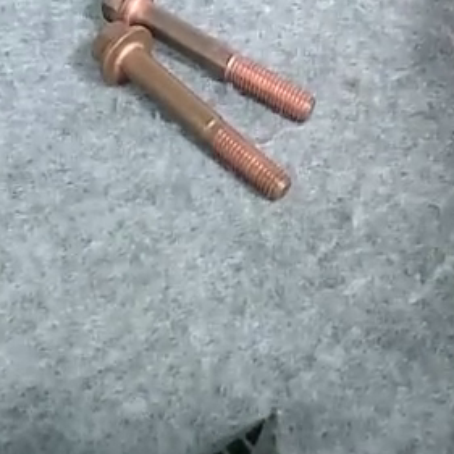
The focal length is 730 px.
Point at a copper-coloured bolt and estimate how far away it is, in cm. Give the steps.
Pixel: (123, 55)
Edge pixels: (102, 31), (260, 193)
Size in the image = √((260 − 102)² + (193 − 31)²) = 226 px
Physical size ≈ 6.9 cm
Depth = focal length × physical size / size in the image = 730 × 6.9 / 226 = 22.3 cm
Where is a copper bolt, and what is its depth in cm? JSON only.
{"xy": [126, 0], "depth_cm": 23.3}
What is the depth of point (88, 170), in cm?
21.8
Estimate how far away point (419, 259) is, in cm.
22.5
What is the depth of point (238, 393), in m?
0.195
